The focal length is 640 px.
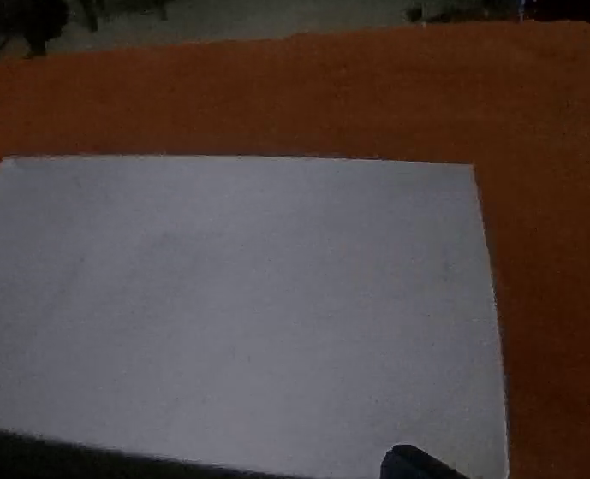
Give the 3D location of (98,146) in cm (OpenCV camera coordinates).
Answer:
(-23.2, -11.4, 73.7)

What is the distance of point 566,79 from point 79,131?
657 mm

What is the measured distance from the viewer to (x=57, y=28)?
262.2 cm

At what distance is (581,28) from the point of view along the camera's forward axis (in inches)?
37.86

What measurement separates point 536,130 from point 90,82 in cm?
61.5

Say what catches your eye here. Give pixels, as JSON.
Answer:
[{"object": "flat pale grey box", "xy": [208, 313]}]

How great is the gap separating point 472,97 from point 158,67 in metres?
0.448

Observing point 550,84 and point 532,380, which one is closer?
point 532,380

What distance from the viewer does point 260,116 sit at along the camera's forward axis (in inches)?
30.05

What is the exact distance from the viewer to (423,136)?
0.702 meters

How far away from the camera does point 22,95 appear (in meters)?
0.889

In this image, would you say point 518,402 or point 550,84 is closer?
point 518,402

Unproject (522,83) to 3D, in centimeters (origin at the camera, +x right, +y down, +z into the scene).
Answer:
(30.8, -21.1, 80.6)

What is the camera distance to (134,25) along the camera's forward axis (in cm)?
255.0

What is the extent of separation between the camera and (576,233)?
0.562 metres

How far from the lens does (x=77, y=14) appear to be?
2699 mm

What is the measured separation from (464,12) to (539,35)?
1258 mm

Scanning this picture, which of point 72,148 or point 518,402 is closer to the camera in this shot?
point 518,402
